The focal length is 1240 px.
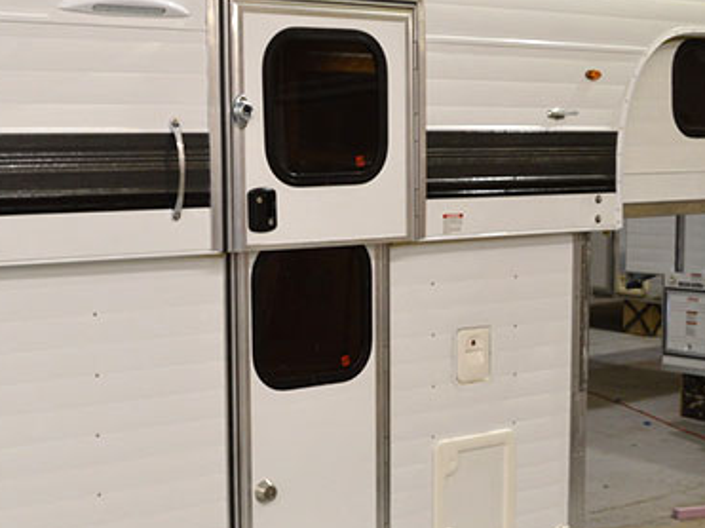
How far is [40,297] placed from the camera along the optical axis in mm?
3386

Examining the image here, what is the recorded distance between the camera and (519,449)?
459 centimetres

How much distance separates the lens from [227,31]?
145 inches

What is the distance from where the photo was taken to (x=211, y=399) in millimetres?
3743

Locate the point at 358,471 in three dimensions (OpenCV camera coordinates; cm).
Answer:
(2, 69, 409)

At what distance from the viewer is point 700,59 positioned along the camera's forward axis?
5168 millimetres

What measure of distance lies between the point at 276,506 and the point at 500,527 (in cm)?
102

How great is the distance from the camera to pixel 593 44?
465 centimetres

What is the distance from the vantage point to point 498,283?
14.7ft

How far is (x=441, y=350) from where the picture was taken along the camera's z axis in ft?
14.2

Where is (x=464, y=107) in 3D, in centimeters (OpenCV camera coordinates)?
(38, -53, 428)

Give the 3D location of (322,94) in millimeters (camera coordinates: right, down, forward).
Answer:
(-98, -534, 3927)

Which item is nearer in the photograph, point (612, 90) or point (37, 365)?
point (37, 365)

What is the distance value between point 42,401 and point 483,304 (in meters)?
1.71

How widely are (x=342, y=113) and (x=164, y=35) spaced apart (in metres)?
0.68

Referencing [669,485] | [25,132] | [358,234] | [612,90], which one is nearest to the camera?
[25,132]

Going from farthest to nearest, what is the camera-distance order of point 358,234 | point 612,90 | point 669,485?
point 669,485, point 612,90, point 358,234

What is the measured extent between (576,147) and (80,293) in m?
2.03

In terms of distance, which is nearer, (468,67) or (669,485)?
(468,67)

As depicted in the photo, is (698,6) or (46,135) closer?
(46,135)

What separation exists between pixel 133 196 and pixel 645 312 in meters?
9.58

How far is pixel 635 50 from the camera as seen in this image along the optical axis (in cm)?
481

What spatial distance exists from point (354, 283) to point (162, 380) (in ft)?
2.59
